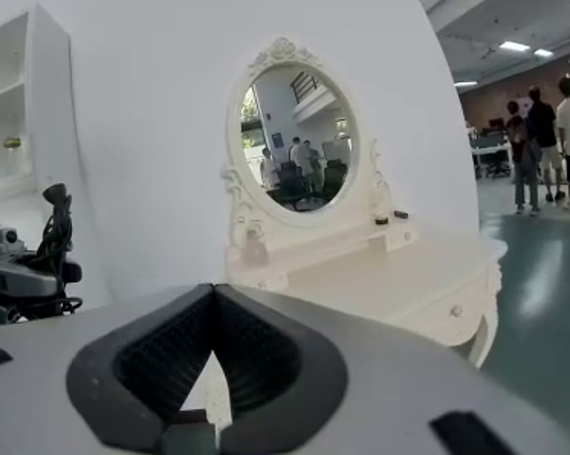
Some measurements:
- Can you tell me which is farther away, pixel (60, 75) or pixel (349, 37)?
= pixel (349, 37)
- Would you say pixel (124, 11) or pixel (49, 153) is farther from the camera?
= pixel (124, 11)
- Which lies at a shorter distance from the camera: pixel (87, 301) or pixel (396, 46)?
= pixel (87, 301)
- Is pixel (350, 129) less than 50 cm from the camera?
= No
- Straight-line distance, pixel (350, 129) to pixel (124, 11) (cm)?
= 109.2
